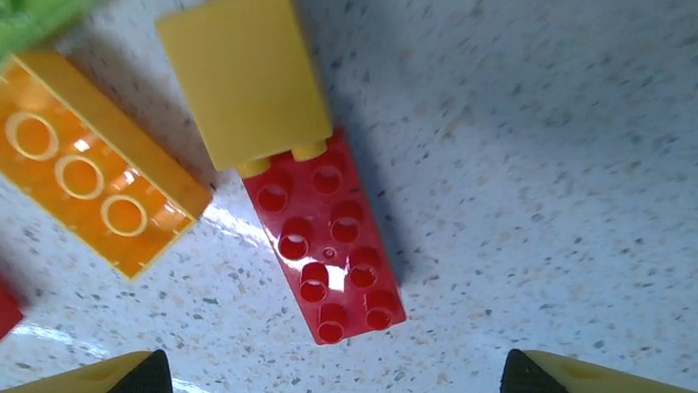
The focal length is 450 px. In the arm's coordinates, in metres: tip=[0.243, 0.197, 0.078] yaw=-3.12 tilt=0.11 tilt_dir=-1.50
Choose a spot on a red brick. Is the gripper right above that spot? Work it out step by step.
Red brick: pixel (327, 253)
Going straight down, the gripper lands at: (335, 263)
Error right in the picture ≈ -0.002 m
Error up in the picture ≈ 0.003 m
Picture right, in the arm's axes = (cos(yaw), sin(yaw)) = (cos(-3.12), sin(-3.12)) = (-1.000, -0.022)
Picture up, in the arm's axes = (-sin(yaw), cos(yaw)) = (0.022, -1.000)
Move = error right * picture right + error up * picture up = -0.002 * (-1.000, -0.022) + 0.003 * (0.022, -1.000) = (0.002, -0.003) m
Goal = tip + move = (0.243, 0.197) + (0.002, -0.003) = (0.245, 0.194) m
Distance to move = sqrt(0.002^2 + (-0.003)^2) = 0.004 m
Lined up (within 0.02 m)? 0.004 < 0.02, so yes
